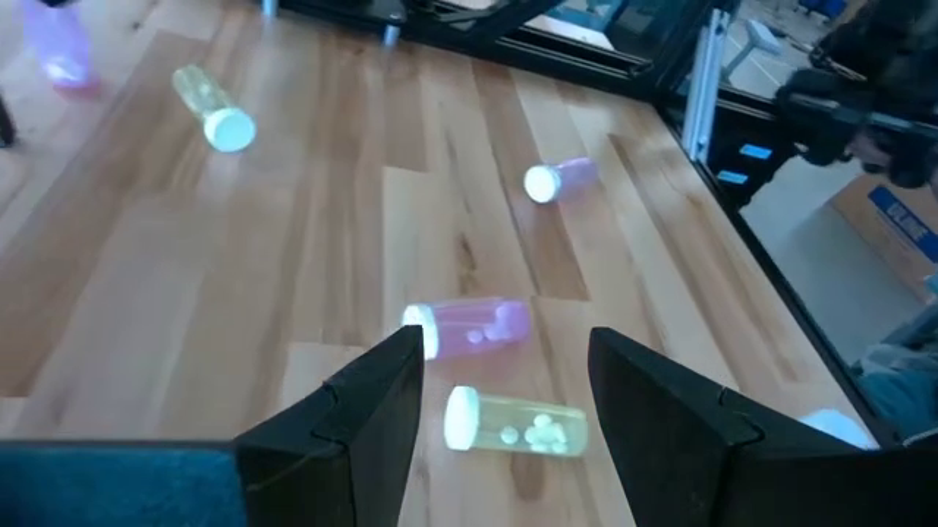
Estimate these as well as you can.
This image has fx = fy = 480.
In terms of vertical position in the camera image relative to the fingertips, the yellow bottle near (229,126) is further up.
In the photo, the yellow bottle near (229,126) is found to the left of the gripper.
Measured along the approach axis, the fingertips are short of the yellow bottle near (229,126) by 191 millimetres.
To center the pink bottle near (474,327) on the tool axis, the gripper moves 10 millimetres left and 51 millimetres down.
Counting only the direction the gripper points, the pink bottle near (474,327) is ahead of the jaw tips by 111 millimetres.
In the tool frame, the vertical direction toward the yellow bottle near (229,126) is up.
